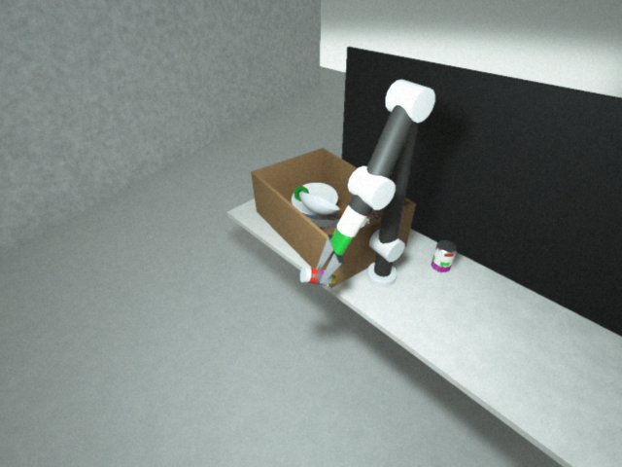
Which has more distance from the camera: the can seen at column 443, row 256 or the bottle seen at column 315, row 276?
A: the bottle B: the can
B
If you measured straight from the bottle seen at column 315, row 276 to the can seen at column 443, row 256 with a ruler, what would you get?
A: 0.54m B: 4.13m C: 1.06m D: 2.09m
A
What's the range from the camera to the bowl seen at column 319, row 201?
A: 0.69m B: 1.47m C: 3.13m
B
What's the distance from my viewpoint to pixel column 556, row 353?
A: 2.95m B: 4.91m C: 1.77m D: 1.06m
D
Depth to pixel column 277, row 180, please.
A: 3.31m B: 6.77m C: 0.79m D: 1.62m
D
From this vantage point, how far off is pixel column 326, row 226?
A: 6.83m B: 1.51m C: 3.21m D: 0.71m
B
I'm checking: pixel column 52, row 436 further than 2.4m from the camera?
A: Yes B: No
B
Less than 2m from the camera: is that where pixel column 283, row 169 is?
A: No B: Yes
B
